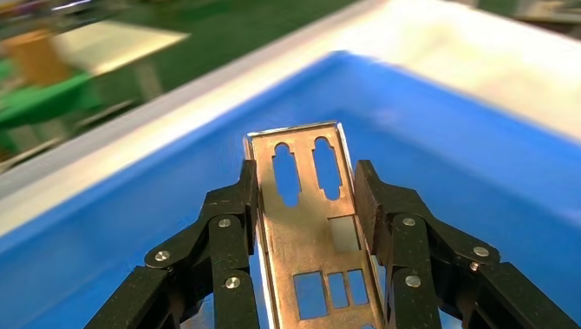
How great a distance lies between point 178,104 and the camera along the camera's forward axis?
51.6cm

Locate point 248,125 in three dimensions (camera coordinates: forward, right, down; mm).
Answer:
(435, -49, -45)

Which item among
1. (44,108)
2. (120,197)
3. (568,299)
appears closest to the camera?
(568,299)

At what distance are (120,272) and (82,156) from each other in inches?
7.12

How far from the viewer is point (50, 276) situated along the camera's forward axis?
320 mm

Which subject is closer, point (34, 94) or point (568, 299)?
point (568, 299)

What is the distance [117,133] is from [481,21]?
1.967 ft

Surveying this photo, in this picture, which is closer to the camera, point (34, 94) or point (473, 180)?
point (473, 180)

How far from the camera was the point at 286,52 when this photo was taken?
58.4cm

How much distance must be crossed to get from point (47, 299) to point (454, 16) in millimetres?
696

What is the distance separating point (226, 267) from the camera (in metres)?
0.102

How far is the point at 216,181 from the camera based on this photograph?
40.3cm

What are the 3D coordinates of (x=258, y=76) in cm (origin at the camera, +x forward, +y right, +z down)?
(54.7, -4.6, -12.7)

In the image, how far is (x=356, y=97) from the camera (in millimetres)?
472

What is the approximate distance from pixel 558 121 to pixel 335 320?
47.1cm

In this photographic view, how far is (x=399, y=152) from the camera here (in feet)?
1.393

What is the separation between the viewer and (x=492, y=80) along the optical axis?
51.9cm

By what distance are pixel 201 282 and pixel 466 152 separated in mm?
357

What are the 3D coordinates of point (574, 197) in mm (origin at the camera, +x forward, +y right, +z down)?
(343, 255, 30)

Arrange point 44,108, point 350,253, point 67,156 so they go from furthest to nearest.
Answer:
point 44,108 → point 67,156 → point 350,253

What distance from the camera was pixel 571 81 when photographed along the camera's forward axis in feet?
1.762

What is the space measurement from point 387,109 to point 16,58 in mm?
1422

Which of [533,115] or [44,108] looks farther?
[44,108]
